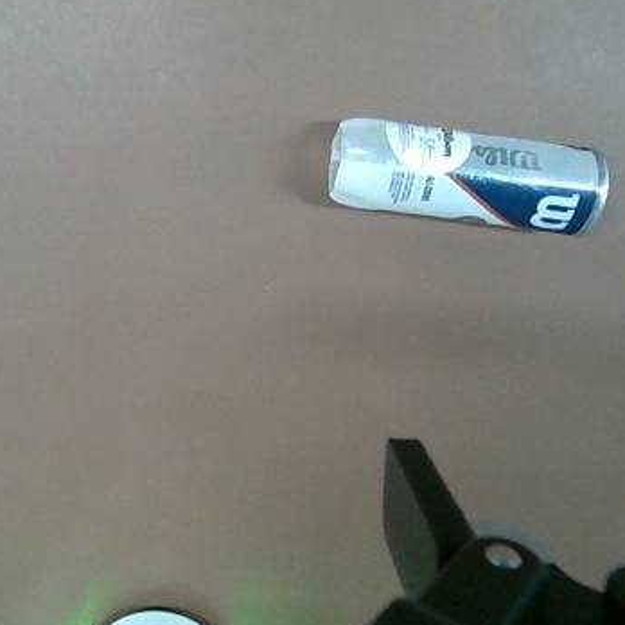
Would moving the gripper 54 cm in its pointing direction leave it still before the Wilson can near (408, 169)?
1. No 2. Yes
1

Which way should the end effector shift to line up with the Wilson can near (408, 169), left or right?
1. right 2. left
1

